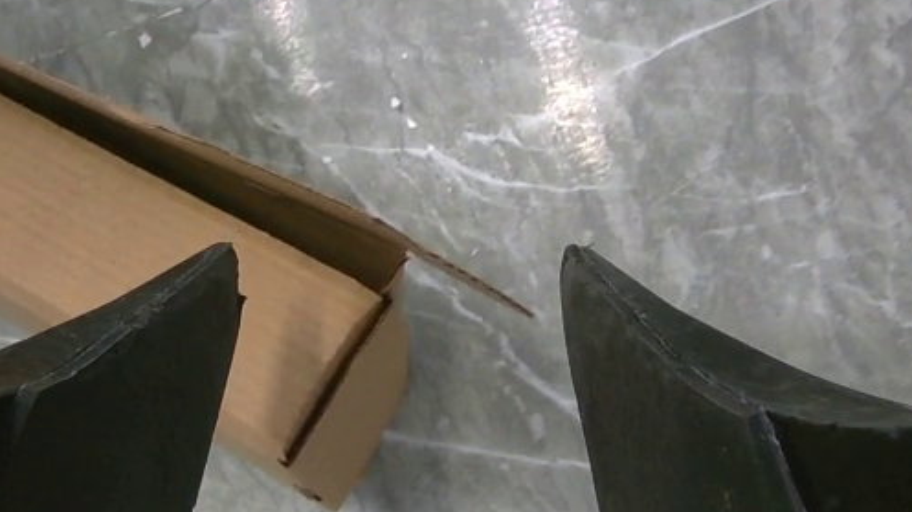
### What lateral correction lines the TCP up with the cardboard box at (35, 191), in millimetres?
Left by 102mm.

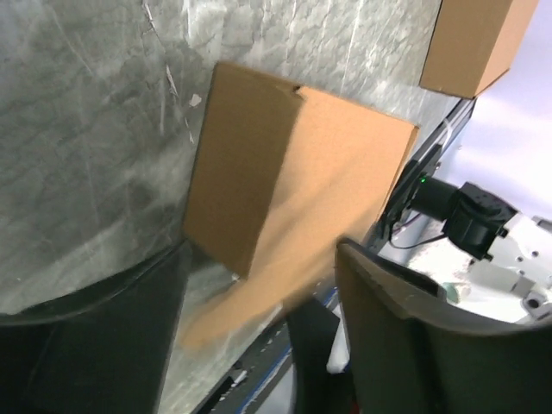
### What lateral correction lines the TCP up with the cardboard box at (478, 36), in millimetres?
Right by 205mm.

